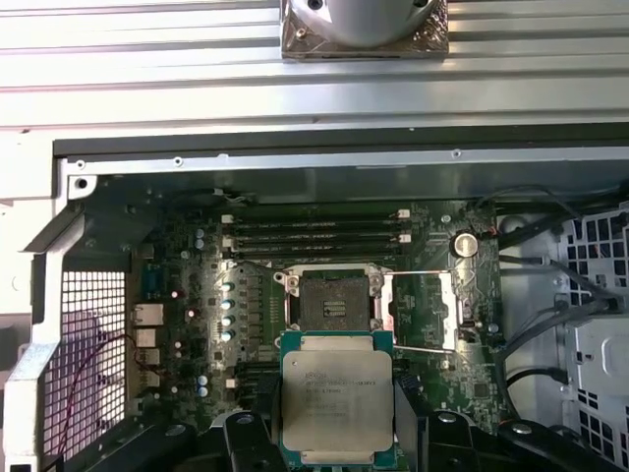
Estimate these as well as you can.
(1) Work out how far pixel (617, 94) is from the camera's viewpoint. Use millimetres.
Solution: 359 mm.
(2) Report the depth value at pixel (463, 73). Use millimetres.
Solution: 365 mm.
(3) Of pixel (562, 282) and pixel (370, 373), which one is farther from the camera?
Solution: Pixel (562, 282).
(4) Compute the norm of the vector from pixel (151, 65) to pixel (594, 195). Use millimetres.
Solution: 408 mm.
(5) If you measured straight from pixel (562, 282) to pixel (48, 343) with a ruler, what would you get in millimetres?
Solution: 384 mm.
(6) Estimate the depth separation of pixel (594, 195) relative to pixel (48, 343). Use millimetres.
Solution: 109 mm.
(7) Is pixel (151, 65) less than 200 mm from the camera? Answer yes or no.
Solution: No.
